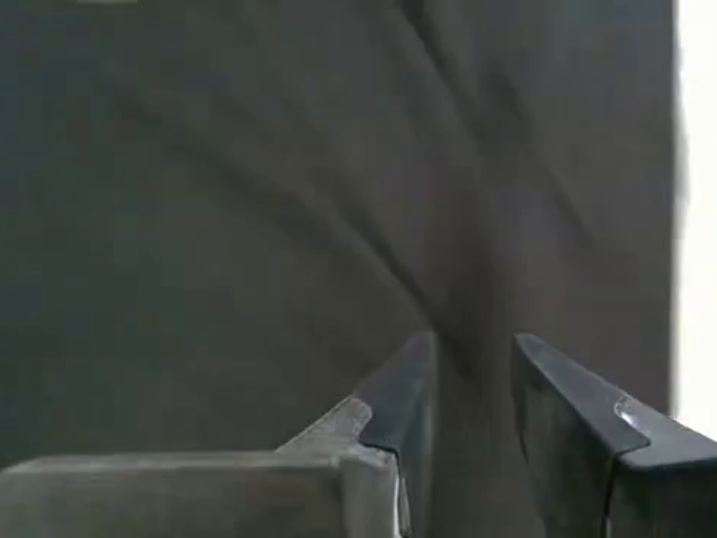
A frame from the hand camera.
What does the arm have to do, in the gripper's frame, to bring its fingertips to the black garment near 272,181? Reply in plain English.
Go 3.7 inches to the left, 0.5 inches up and 6.5 inches forward.
